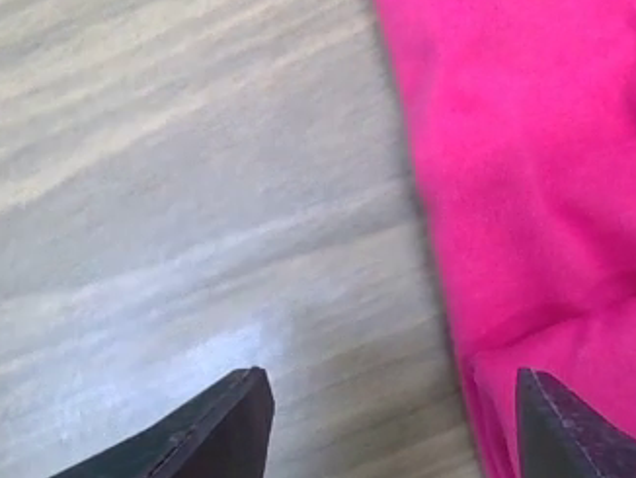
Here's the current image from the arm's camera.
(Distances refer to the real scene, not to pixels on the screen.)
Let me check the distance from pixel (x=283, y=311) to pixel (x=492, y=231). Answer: Just about 0.057 m.
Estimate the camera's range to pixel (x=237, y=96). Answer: Roughly 0.204 m.
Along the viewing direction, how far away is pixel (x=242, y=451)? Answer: 0.132 m from the camera.
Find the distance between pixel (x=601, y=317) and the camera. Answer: Close to 0.177 m.
